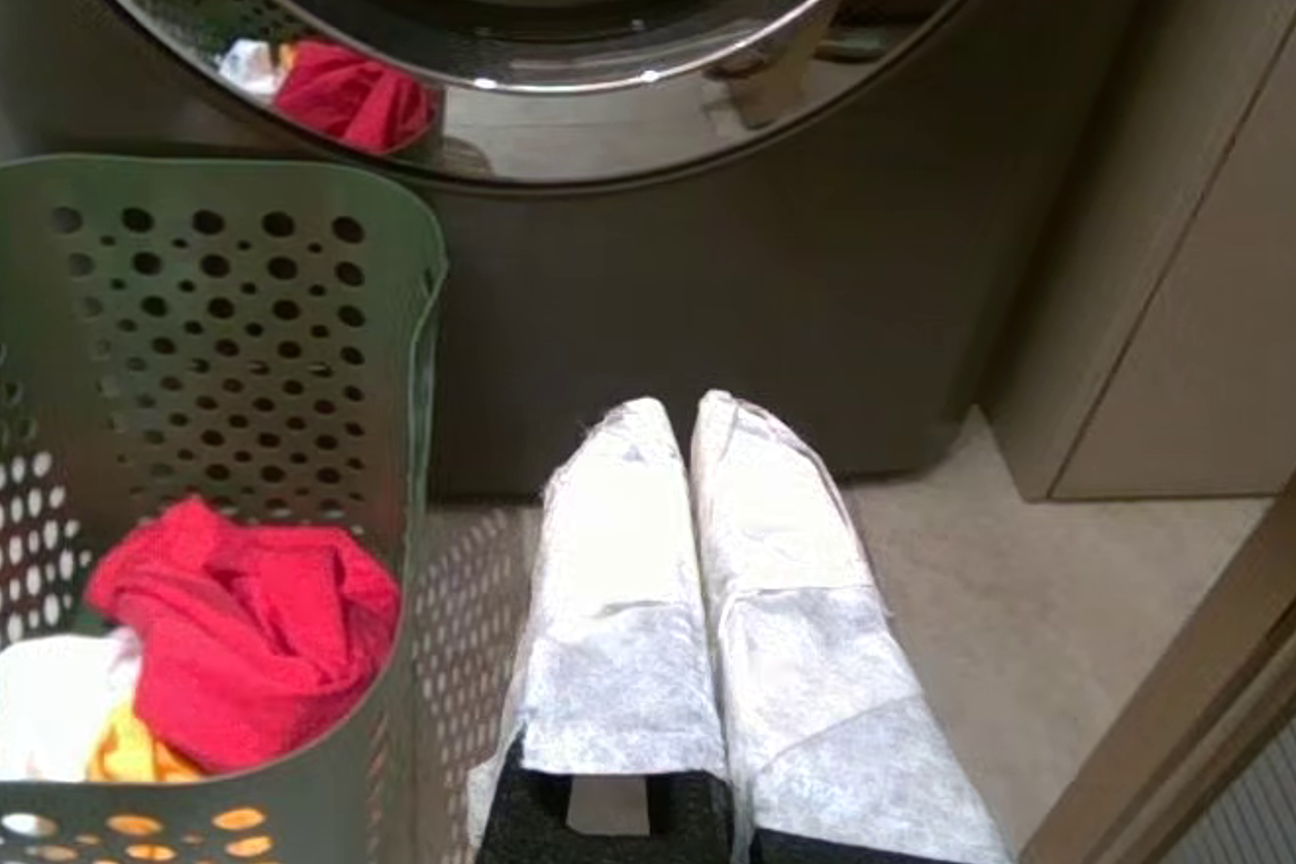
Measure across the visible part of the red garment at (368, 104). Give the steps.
Real size ≈ 7.6 cm
Edges: (290, 71), (427, 130)
Size in the image = √((427 - 290)² + (130 - 71)²) = 149 px
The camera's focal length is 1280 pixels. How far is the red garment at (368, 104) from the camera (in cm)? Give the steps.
Distance from the camera = focal length × real size / size in the image = 1280 × 7.6 / 149 = 65.3 cm
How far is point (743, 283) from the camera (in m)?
0.804
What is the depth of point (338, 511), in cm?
87.1
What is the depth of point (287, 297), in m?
0.751
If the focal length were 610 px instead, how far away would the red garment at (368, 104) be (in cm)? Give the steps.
Distance from the camera = focal length × real size / size in the image = 610 × 7.6 / 149 = 31.1 cm
